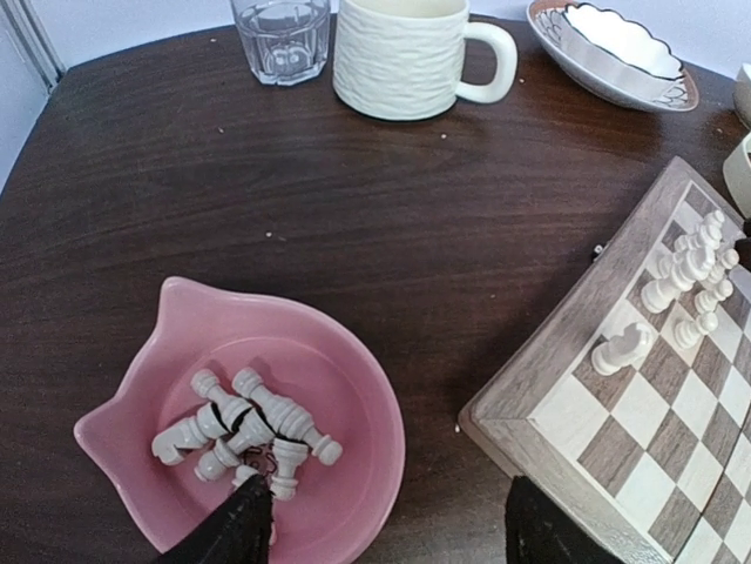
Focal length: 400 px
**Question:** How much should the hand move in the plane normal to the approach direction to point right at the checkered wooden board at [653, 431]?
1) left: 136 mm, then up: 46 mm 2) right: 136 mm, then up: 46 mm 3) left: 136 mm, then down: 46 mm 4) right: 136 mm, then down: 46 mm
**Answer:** 4

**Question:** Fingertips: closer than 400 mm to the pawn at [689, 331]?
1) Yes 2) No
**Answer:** 1

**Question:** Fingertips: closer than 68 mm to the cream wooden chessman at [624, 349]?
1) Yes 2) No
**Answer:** 2

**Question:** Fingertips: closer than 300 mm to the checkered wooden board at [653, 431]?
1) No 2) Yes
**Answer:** 2

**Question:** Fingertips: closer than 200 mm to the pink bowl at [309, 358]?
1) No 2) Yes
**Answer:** 2

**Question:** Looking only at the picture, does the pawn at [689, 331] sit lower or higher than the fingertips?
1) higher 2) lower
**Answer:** 1

